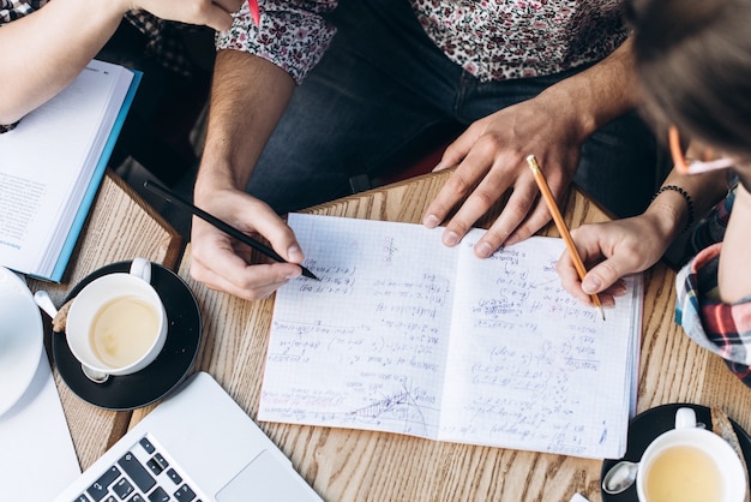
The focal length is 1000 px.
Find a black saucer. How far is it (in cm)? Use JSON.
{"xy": [160, 366], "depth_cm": 90.8}
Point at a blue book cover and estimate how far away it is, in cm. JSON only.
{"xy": [95, 183], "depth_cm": 96.1}
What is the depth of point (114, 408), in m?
0.897
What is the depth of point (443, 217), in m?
0.938
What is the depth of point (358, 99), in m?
1.196
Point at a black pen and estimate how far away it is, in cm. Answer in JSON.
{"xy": [221, 225], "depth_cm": 89.4}
